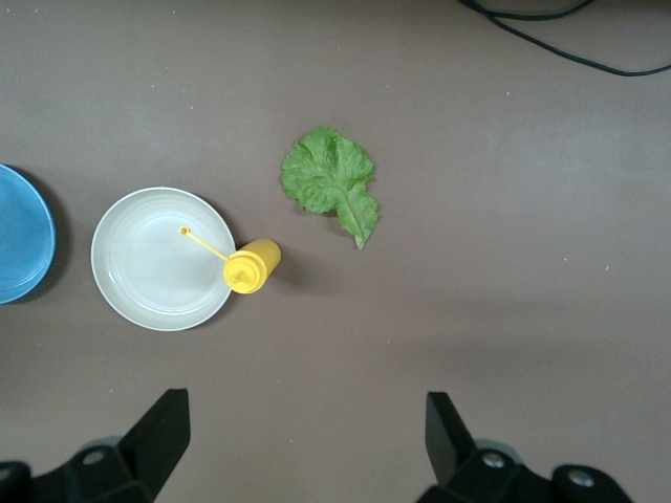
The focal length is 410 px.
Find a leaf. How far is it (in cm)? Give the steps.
Pixel: (327, 170)
Edges: (292, 148), (377, 209)
Span in the image = √((377 - 292)² + (209 - 148)²) = 105 px
Physical span ≈ 14.2 cm
Depth = focal length · physical span / span in the image = 410 · 14.2 / 105 = 55.4 cm
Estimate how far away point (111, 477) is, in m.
0.098
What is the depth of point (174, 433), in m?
0.137
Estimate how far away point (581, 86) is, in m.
0.555
